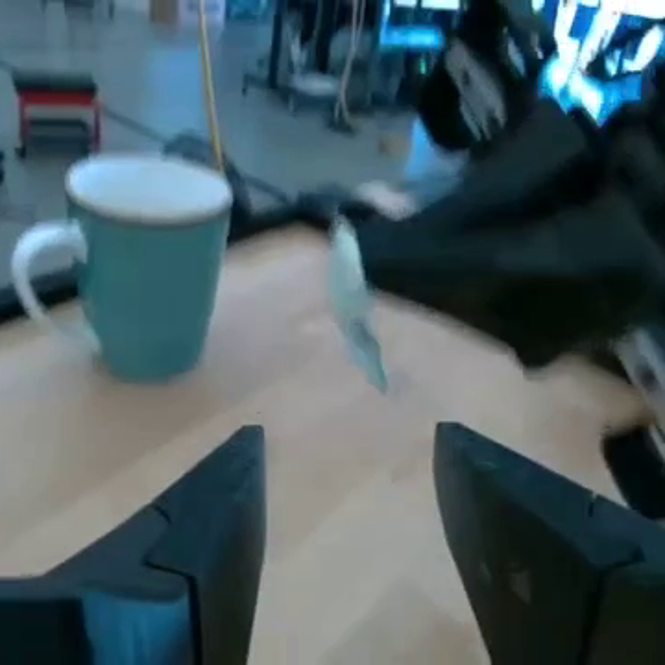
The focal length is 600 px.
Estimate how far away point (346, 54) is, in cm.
459.8
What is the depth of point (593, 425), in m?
0.407
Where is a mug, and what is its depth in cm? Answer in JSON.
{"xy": [145, 229], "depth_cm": 31.0}
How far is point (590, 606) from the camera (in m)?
0.061
